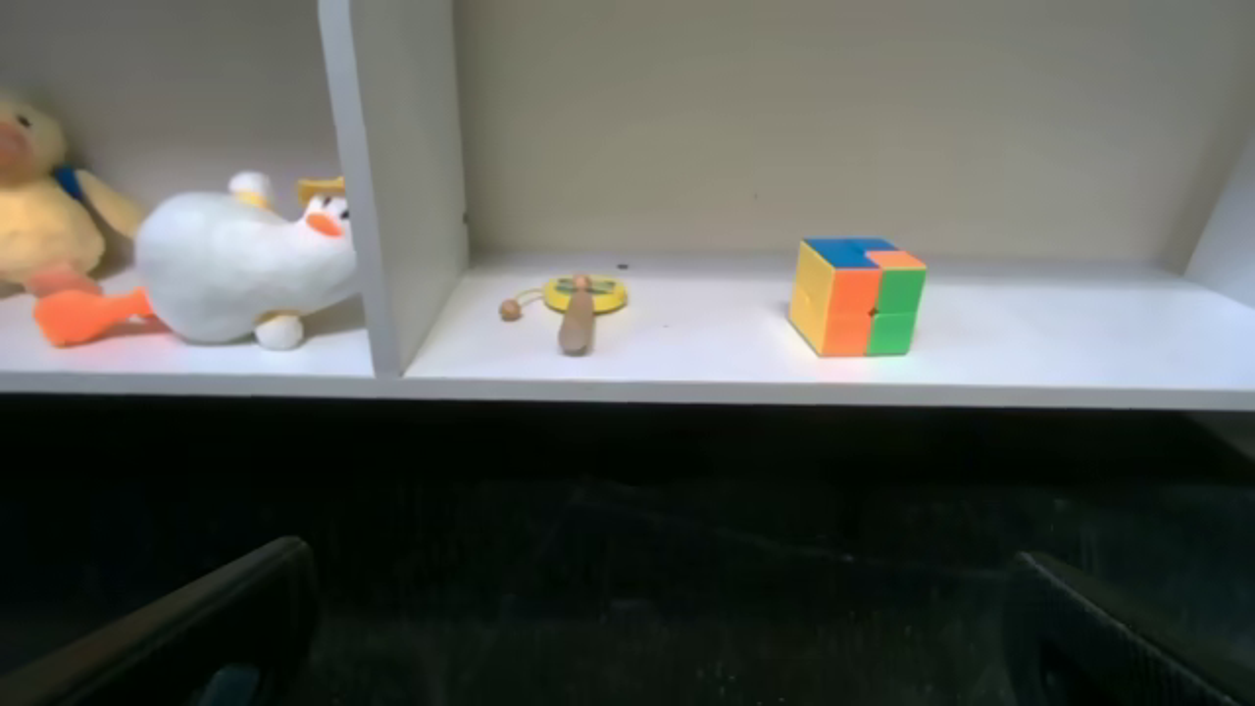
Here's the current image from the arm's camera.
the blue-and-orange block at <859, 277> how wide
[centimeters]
6.6 centimeters.
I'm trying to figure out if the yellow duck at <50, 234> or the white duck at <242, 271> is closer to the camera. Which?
The white duck.
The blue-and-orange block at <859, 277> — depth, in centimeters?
31.8 centimeters.
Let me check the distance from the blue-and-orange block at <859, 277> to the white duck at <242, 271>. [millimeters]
302 millimeters.
